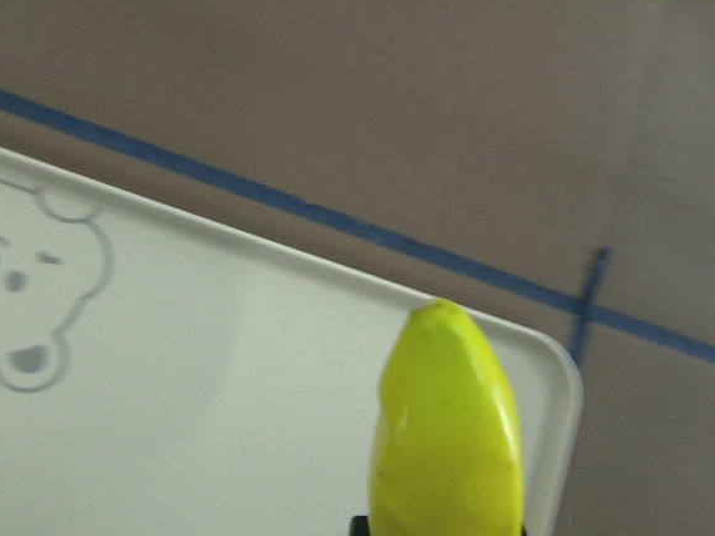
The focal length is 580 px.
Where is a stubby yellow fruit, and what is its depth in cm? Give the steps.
Location: (444, 478)
Opposite edges: (379, 418), (517, 418)
Span in the image = 517 - 379 = 138 px
True span ≈ 2.6 cm
Depth = focal length * true span / span in the image = 580 * 2.6 / 138 = 10.9 cm
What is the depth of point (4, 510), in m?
0.267
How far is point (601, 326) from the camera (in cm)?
29.5
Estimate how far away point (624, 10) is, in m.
0.307
